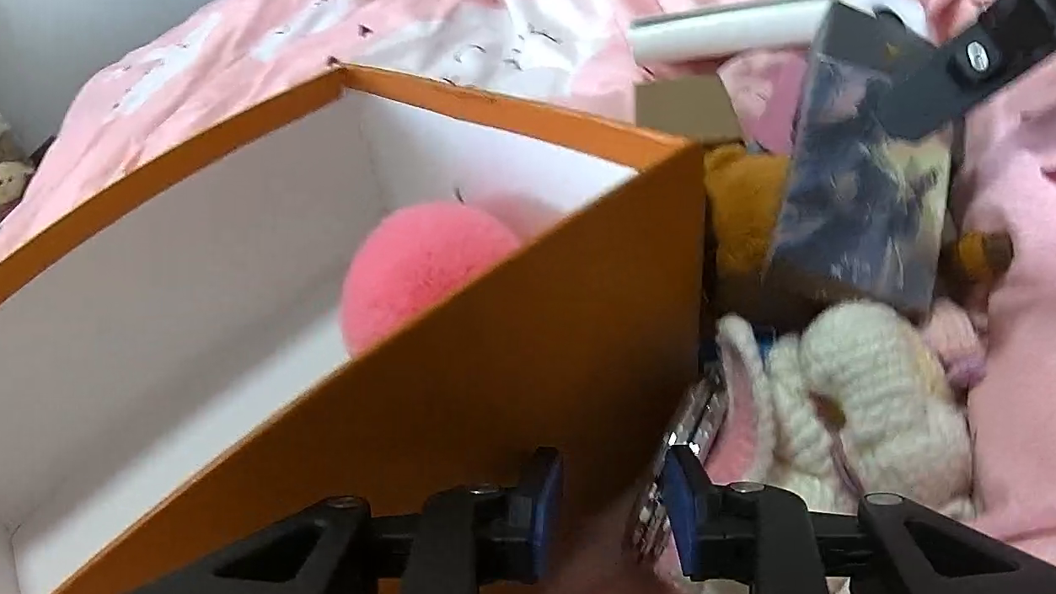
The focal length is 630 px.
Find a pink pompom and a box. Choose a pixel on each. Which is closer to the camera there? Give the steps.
Pink pompom: pixel (429, 249), depth: about 22.0 cm
Box: pixel (152, 387), depth: about 25.9 cm
Depths: 22.0 < 25.9
Closer: pink pompom
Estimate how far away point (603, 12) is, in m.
0.434
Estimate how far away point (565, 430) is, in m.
0.173
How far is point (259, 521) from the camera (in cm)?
10.1
